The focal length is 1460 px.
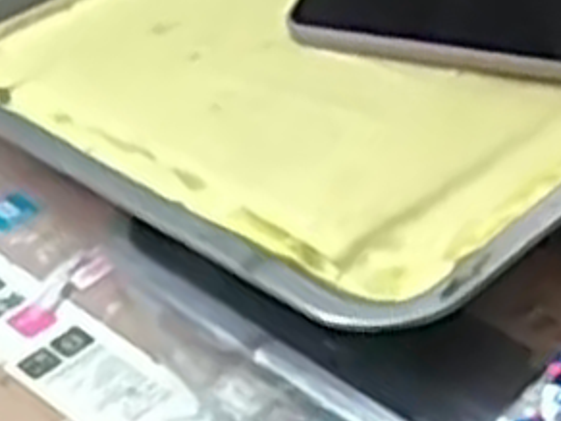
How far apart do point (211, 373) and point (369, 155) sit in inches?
4.58

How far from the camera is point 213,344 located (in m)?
0.53

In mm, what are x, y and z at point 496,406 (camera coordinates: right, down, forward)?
(76, 69, 511)

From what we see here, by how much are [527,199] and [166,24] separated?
0.21 meters

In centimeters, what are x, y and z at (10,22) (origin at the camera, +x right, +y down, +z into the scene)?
(-12.0, -8.5, 68.4)

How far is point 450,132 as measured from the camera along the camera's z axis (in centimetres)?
59.5

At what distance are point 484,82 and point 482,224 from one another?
8.6 cm

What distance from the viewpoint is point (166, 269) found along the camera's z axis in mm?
552

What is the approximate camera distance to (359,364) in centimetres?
52.2

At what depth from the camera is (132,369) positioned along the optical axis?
0.55 meters

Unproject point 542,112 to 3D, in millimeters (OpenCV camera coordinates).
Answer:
(108, -40, 594)

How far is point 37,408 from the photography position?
53.6cm

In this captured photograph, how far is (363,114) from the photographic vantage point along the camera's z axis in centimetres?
60.7

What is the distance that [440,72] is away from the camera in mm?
617

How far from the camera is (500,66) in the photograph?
60.8cm
